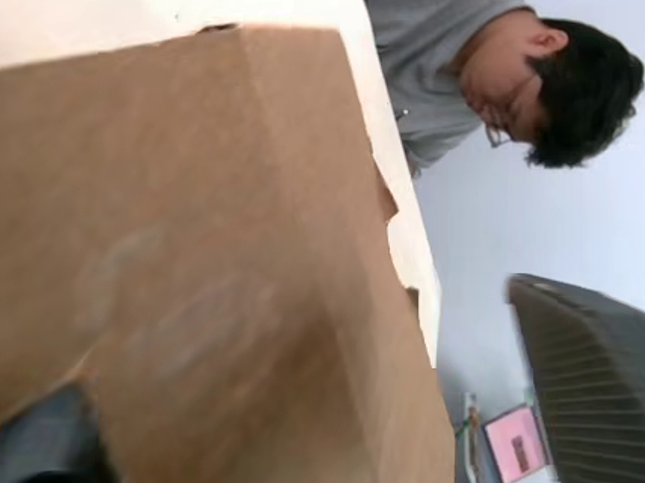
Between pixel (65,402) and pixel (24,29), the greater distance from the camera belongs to pixel (24,29).
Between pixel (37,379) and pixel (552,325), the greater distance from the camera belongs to pixel (552,325).
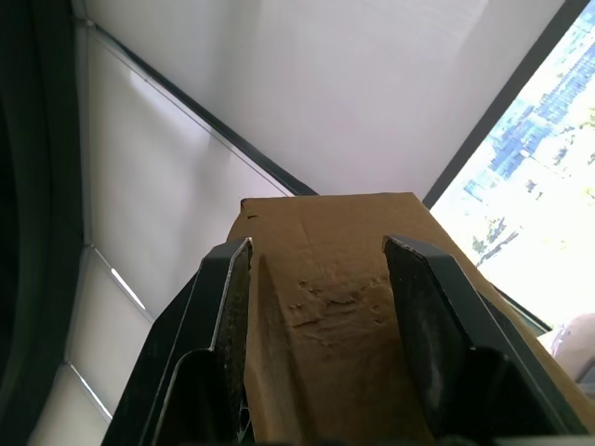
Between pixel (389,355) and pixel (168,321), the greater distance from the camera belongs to pixel (389,355).
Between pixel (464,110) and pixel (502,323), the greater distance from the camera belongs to pixel (464,110).
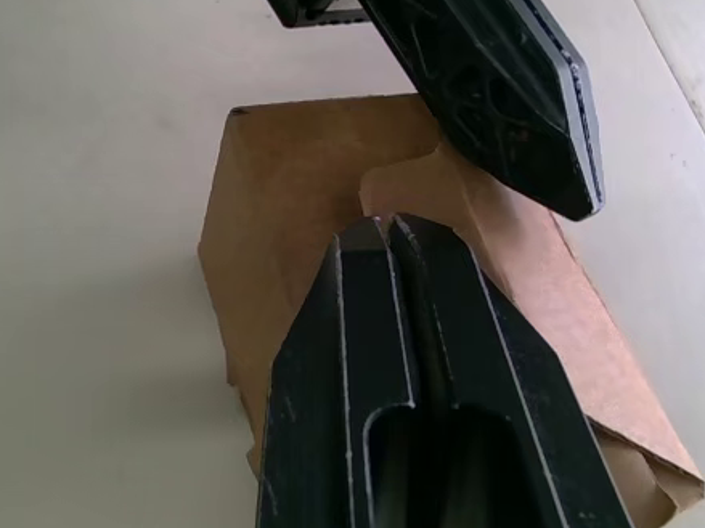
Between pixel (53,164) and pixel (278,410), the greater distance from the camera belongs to pixel (53,164).
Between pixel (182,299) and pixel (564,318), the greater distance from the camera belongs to pixel (182,299).
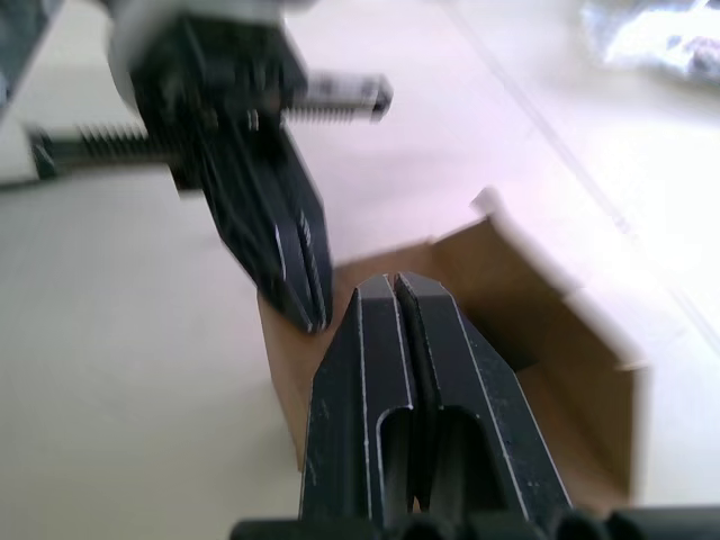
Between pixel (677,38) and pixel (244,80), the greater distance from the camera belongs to pixel (677,38).
